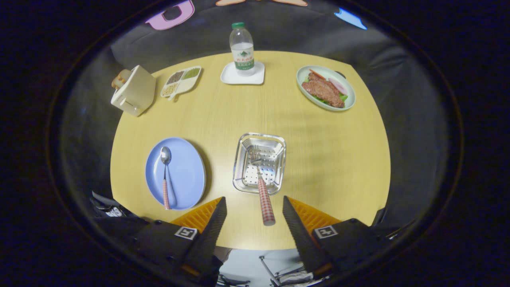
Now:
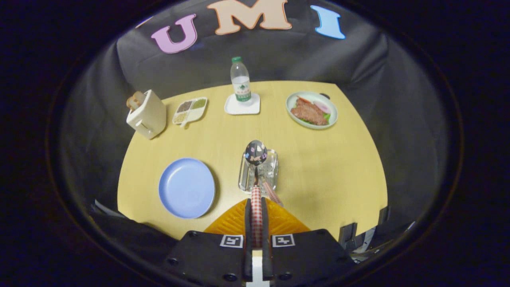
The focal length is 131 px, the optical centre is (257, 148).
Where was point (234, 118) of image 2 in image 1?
[232, 88]
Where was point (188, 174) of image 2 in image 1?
[176, 156]
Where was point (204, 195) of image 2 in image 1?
[193, 181]
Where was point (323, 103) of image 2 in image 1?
[339, 82]
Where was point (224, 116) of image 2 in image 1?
[220, 86]
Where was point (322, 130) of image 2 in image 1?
[337, 112]
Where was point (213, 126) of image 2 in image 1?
[206, 97]
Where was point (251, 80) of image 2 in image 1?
[255, 48]
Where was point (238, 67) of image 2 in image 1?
[240, 33]
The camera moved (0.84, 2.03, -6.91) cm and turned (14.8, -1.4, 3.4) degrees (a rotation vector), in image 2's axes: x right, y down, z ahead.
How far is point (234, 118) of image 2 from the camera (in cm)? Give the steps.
In image 1: (232, 88)
Lens distortion: too large to triangulate
Estimated depth ≈ 46.6 cm
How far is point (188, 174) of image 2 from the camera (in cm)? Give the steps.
In image 1: (176, 156)
Lens distortion: too large to triangulate
Estimated depth ≈ 35.2 cm
